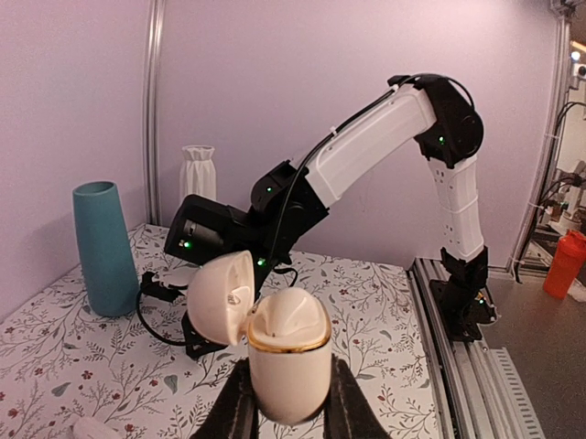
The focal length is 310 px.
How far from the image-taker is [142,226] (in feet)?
2.608

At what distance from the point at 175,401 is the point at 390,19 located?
31.60 inches

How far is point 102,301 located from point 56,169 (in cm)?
27.6

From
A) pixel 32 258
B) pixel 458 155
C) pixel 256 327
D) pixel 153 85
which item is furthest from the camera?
pixel 153 85

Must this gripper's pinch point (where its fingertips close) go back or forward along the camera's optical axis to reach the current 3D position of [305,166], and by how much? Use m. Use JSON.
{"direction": "forward", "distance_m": 0.230}

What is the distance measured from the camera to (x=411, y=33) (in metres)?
0.579

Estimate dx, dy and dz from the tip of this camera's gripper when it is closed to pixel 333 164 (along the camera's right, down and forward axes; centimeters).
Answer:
(4.6, -10.6, 23.1)

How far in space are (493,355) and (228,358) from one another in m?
0.439

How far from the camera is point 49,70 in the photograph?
41.0 cm

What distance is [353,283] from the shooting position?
0.630 meters

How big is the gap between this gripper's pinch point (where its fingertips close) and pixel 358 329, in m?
0.441

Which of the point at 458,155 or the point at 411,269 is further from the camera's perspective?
the point at 411,269

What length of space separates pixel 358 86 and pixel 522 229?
21.95 inches

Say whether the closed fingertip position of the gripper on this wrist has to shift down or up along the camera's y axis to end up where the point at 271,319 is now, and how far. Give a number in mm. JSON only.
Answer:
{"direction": "up", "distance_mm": 26}

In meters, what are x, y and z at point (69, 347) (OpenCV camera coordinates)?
(-0.336, 0.200, 0.364)

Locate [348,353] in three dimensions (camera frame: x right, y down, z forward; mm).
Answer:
(89, 211, 441)

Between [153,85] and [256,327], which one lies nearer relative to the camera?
[256,327]

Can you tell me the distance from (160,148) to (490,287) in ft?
3.002

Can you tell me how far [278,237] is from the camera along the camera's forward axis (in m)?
0.318

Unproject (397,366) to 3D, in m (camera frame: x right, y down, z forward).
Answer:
(0.162, 0.228, 0.416)

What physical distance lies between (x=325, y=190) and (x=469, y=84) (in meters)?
0.529

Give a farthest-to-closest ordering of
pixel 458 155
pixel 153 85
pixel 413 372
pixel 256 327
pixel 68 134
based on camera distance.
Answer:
pixel 153 85, pixel 68 134, pixel 413 372, pixel 458 155, pixel 256 327

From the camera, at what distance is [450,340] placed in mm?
465

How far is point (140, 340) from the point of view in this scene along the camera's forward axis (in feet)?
1.360

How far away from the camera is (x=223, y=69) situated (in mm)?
686

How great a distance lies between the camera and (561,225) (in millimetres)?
985

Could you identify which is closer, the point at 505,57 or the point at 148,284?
the point at 148,284
